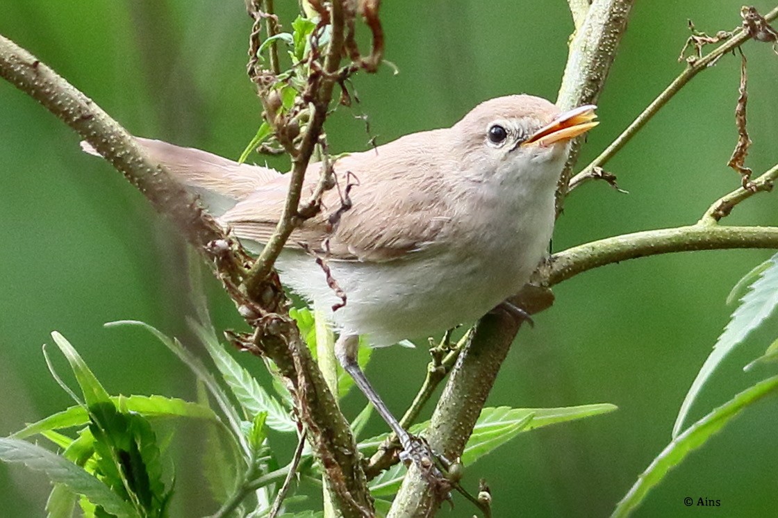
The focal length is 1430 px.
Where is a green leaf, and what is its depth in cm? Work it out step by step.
Position in the image: (508, 419)
Edges: (358, 445), (613, 405)
Apparent size = sqrt((613 - 358)^2 + (445 - 405)^2) = 258 px
Actual size ≈ 4.7 cm
Depth = focal length * actual size / apparent size = 1430 * 4.7 / 258 = 26.1 cm
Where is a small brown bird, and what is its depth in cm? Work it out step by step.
Position in the image: (406, 219)
Edges: (87, 149), (554, 192)
Apparent size = sqrt((554 - 87)^2 + (192 - 149)^2) = 469 px
Actual size ≈ 10.1 cm
Depth = focal length * actual size / apparent size = 1430 * 10.1 / 469 = 30.8 cm
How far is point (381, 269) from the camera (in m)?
0.312
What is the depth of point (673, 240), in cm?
25.5
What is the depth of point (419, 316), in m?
0.301
